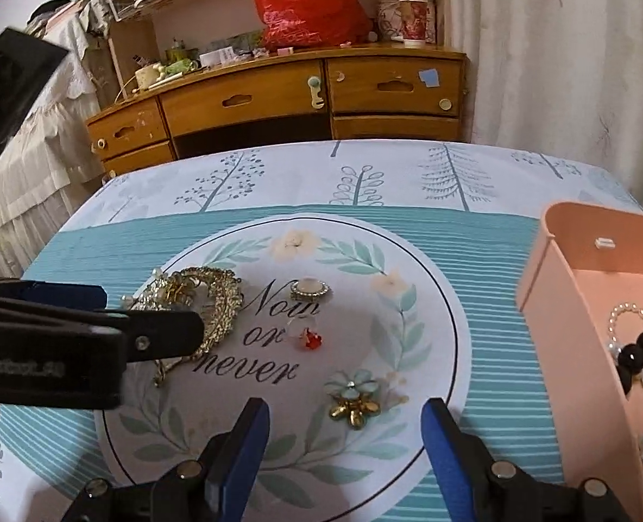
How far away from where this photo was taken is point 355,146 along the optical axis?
0.328 m

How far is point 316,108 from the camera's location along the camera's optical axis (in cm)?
81.6

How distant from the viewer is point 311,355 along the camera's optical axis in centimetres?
14.6

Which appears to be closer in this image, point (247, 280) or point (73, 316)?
point (73, 316)

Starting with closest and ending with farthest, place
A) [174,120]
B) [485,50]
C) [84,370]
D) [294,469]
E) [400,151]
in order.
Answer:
[84,370] < [294,469] < [400,151] < [485,50] < [174,120]

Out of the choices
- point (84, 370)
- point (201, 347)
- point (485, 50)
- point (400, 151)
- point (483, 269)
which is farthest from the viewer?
point (485, 50)

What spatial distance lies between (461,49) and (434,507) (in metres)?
0.968

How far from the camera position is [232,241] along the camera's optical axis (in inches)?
8.83

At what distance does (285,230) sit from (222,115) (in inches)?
31.27

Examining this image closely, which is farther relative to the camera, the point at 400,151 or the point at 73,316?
the point at 400,151

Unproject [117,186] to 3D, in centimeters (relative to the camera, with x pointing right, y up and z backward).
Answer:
(-27.5, 11.1, -38.1)

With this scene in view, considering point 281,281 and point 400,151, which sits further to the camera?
point 400,151

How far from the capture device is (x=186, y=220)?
0.860 ft

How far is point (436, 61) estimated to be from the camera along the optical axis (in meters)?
0.679

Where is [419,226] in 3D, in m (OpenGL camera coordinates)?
(0.063, 0.024, -0.211)

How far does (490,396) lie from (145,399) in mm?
161

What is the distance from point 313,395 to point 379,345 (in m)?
0.038

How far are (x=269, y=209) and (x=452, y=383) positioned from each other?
0.598 ft

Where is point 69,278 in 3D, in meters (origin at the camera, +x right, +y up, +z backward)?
(-0.228, -0.004, -0.237)

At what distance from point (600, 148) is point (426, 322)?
410 mm

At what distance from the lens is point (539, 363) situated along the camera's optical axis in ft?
0.405

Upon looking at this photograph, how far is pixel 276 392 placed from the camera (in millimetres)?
133

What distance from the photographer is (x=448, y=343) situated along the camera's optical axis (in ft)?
0.460
